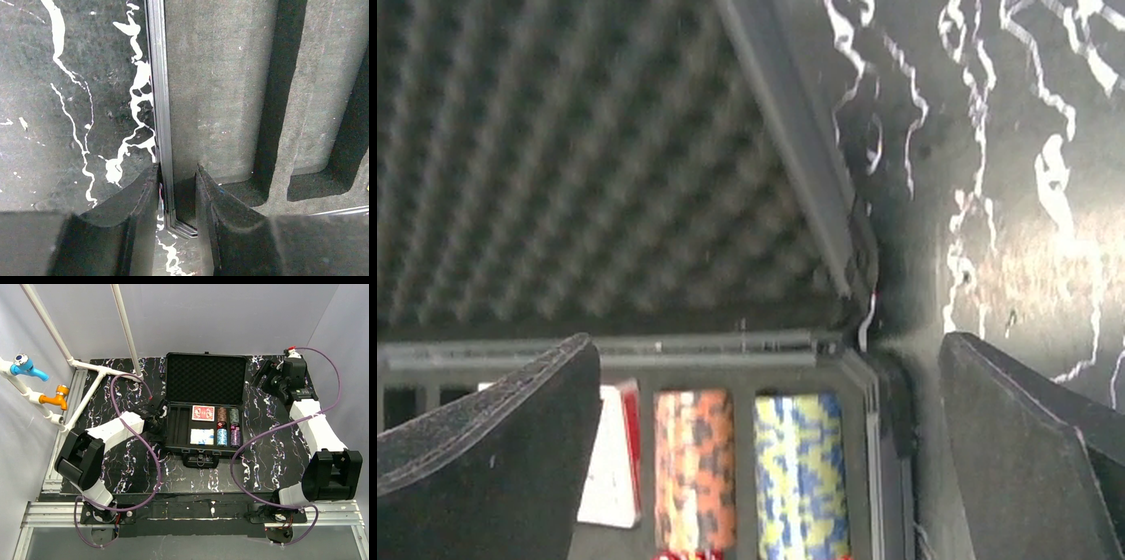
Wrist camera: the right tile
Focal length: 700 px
1. Straight-line distance, gripper fingertips to the orange chips located at (694,466)? Reply in plain English.
The orange chips located at (694,466) is located 0.178 metres from the end effector's fingertips.
